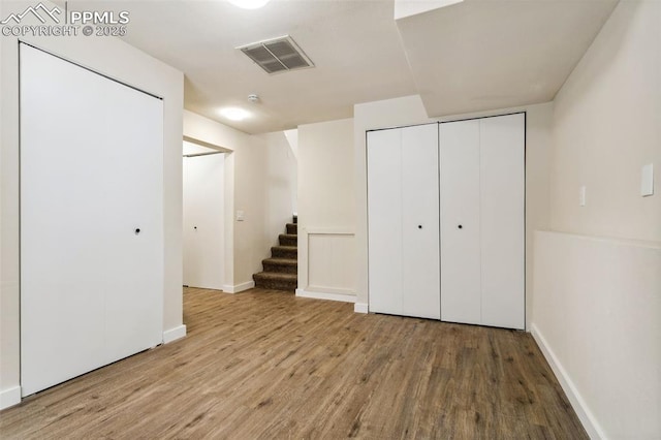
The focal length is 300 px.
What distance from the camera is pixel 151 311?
2.62m

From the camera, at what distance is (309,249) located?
455cm

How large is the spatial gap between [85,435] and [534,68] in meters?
3.54

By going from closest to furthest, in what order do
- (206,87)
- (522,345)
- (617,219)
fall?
(617,219), (522,345), (206,87)

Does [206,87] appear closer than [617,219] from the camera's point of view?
No

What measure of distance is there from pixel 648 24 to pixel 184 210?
5.48m

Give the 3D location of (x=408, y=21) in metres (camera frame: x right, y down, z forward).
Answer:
(0.41, -1.05, 1.60)

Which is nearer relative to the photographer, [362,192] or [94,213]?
[94,213]

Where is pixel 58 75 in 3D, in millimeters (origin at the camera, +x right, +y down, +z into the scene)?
(-1821, -964, 2031)

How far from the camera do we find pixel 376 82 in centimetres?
308

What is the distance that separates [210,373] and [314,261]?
245 cm

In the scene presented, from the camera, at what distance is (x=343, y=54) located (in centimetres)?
256

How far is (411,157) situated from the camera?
136 inches

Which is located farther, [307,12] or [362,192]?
[362,192]

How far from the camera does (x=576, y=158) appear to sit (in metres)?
2.16

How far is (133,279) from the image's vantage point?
2.49 meters

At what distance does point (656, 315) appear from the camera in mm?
1037

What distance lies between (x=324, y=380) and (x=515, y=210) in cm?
243

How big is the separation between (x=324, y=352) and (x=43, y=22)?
305cm

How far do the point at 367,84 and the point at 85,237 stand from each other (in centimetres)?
279

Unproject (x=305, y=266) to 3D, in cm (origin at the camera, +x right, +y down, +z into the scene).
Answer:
(-38, 70, 454)

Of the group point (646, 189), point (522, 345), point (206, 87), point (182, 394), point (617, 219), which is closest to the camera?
point (646, 189)

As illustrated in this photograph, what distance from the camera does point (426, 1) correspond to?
1.54 m
